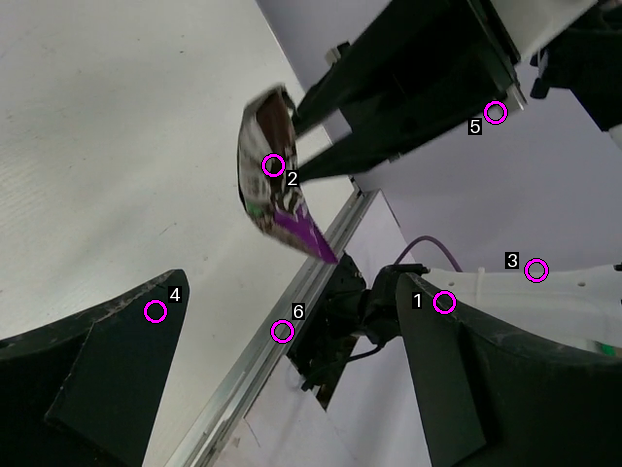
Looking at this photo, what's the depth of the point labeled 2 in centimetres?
17.5
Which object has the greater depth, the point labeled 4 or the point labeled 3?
point labeled 3
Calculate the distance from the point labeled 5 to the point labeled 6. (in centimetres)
44.4
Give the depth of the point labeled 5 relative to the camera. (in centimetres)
56.3
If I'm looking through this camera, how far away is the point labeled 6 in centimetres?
46.8
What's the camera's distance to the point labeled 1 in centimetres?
10.6
